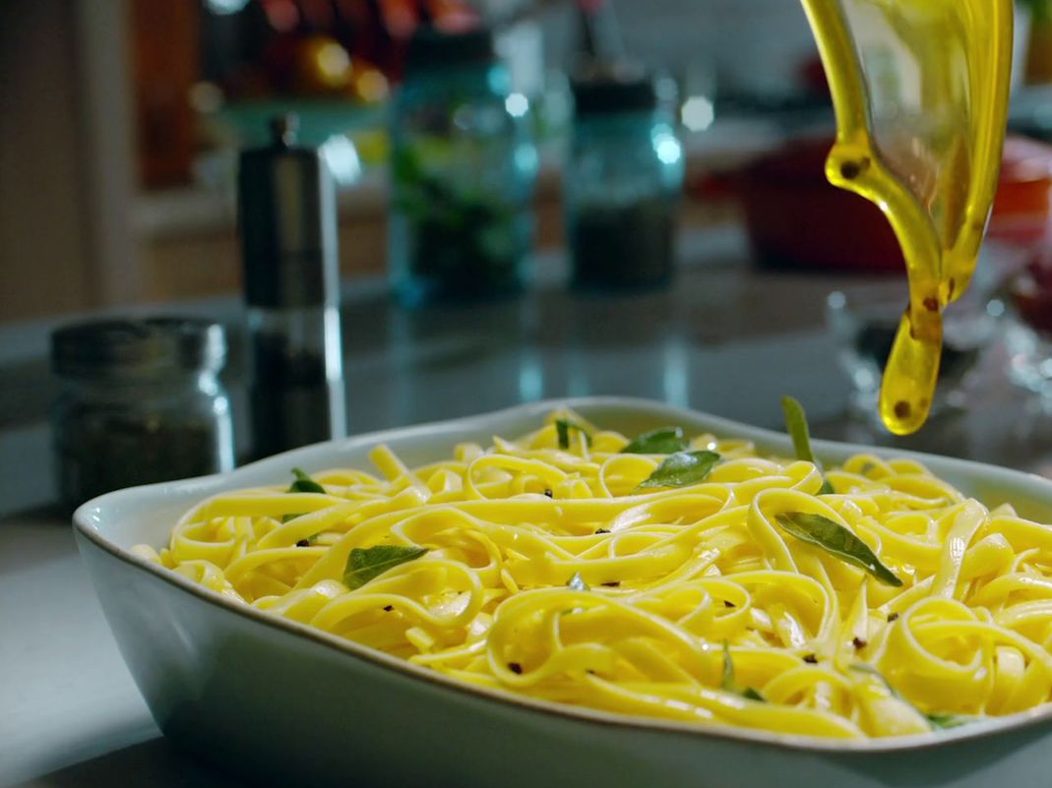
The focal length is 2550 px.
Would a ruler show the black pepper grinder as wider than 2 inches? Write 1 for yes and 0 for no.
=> 0
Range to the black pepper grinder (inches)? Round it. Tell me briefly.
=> 40 inches.
